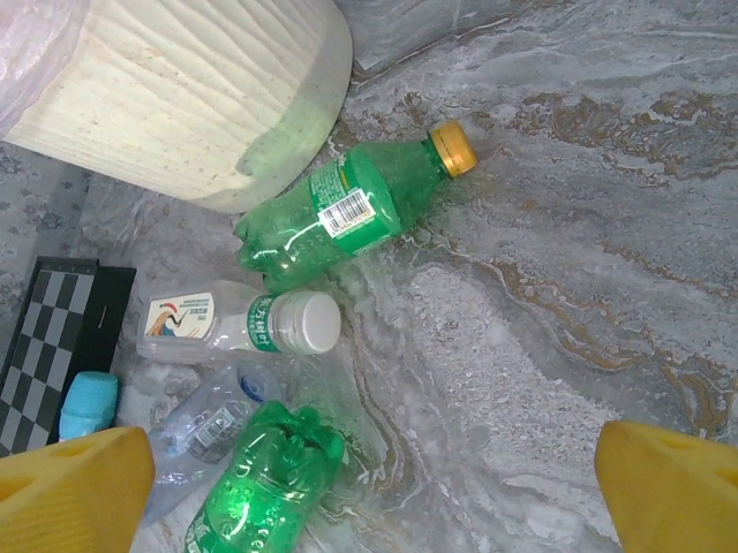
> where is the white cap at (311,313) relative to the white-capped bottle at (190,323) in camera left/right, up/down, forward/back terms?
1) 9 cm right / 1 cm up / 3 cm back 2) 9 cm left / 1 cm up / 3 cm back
1
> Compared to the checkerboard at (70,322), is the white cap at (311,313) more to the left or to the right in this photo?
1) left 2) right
2
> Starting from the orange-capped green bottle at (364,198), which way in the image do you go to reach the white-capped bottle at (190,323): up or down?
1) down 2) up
1
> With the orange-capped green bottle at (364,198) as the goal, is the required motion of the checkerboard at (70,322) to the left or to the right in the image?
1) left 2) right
2
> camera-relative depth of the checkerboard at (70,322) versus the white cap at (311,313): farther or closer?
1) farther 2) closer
1
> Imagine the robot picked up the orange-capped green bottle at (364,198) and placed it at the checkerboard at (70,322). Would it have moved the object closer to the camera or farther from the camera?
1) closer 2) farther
2
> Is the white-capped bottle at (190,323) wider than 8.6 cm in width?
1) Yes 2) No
2
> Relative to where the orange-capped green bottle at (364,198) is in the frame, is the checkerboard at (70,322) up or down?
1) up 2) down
2
